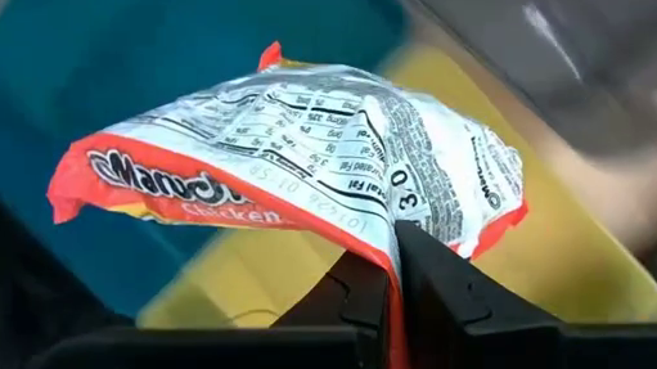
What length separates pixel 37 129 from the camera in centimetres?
33.9

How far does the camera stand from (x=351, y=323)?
5.9 centimetres

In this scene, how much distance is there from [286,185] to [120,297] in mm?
282

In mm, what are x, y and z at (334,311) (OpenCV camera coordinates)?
(1, 19, 62)

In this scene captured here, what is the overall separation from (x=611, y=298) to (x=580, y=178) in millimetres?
74

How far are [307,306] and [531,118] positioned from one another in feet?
0.78

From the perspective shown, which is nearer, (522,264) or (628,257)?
(628,257)

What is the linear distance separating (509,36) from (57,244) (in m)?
0.35

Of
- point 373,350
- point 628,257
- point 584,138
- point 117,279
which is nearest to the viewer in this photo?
point 373,350

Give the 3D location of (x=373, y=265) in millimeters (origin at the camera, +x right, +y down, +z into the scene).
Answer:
(9, 15, 79)

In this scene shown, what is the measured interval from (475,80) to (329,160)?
0.19 metres

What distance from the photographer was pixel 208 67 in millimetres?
306

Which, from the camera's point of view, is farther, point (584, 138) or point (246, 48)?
point (246, 48)

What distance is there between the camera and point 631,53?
235 mm

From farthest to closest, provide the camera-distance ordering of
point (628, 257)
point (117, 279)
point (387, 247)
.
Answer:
point (117, 279)
point (628, 257)
point (387, 247)

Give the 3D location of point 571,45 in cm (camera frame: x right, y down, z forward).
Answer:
(14.9, -8.5, 24.2)

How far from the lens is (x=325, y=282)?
2.87 inches

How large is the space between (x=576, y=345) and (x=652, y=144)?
27.2 centimetres

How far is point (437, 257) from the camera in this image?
0.08 meters

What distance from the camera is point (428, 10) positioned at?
0.26 metres

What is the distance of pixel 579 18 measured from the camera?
23.7 centimetres

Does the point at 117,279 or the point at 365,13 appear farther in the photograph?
the point at 117,279

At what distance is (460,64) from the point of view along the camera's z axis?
25.5 cm
